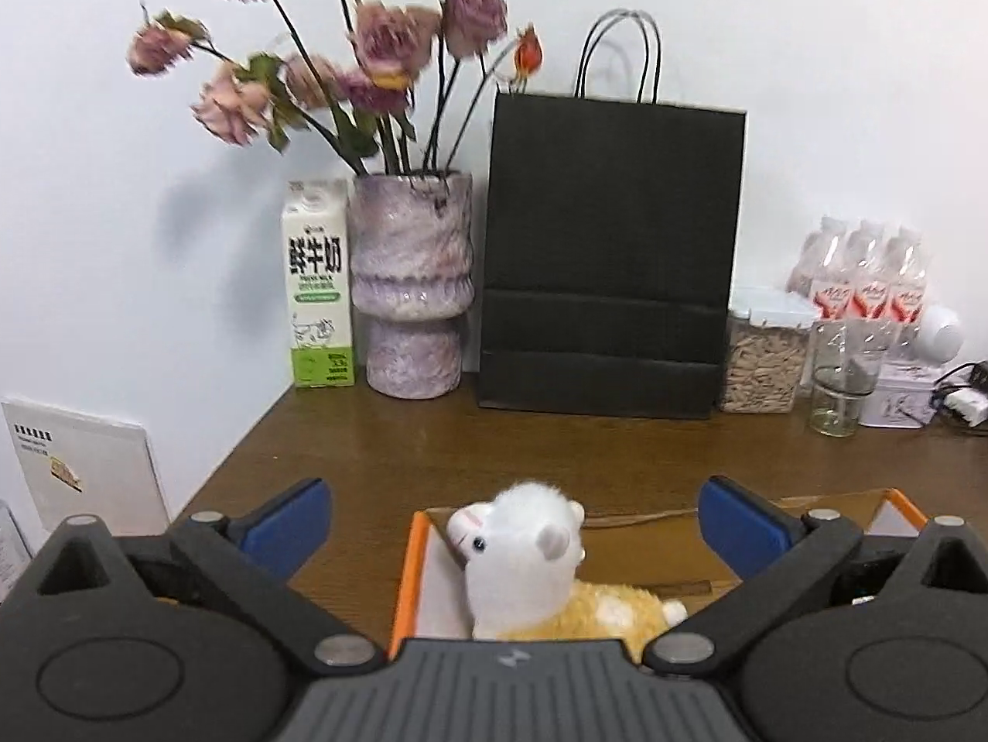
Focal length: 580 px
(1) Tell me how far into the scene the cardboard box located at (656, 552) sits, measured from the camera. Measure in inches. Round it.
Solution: Roughly 14 in from the viewpoint.
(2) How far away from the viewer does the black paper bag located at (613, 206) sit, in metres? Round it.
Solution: Approximately 0.55 m.
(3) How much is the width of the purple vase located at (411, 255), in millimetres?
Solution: About 128 mm across.
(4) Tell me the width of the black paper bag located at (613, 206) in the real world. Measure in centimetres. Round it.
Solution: 25 cm wide.
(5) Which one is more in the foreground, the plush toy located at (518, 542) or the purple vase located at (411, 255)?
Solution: The plush toy, by the look of it.
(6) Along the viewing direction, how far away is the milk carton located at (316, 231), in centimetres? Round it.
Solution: 59 cm from the camera.
